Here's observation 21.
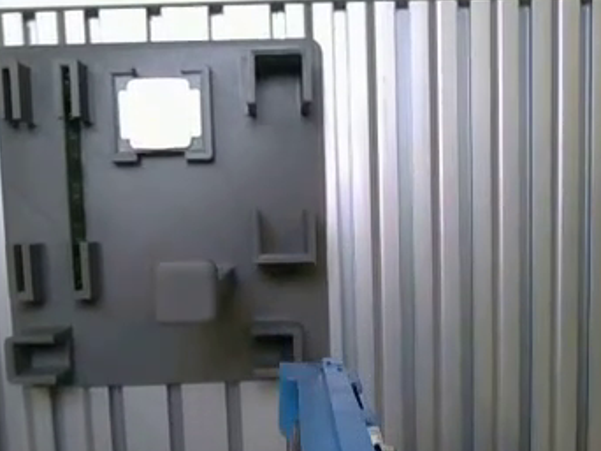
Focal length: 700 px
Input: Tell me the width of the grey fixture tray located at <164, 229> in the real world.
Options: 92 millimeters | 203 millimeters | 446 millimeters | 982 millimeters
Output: 203 millimeters
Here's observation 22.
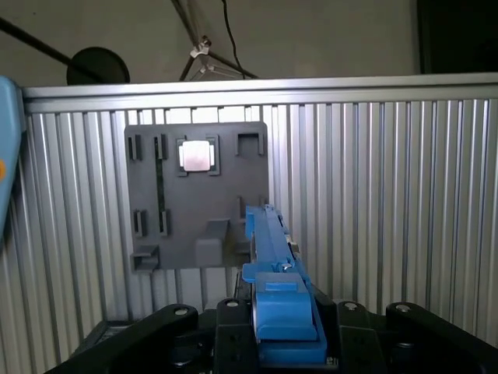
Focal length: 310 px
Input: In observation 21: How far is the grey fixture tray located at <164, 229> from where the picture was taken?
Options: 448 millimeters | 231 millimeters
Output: 448 millimeters
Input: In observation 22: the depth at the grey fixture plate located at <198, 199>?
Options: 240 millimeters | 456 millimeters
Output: 456 millimeters
